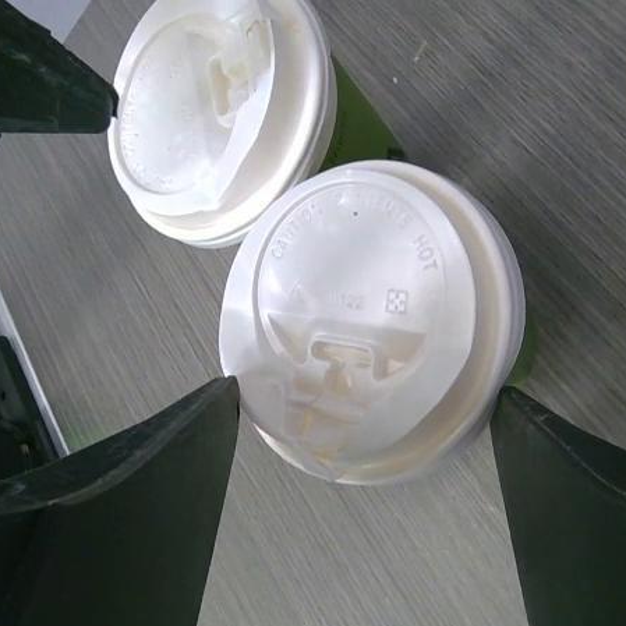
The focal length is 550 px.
Operator: How much more must the gripper move forward for its fingers to be level with the white lid near (x=347, y=324)?
Robot: 1.2 cm
